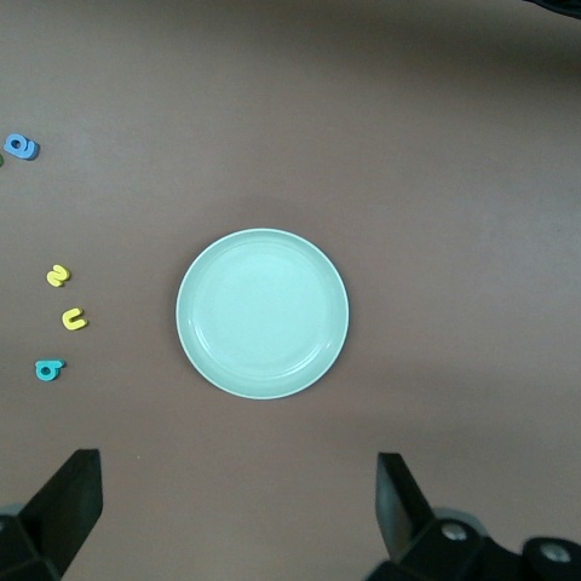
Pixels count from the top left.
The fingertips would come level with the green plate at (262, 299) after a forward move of 40 centimeters.
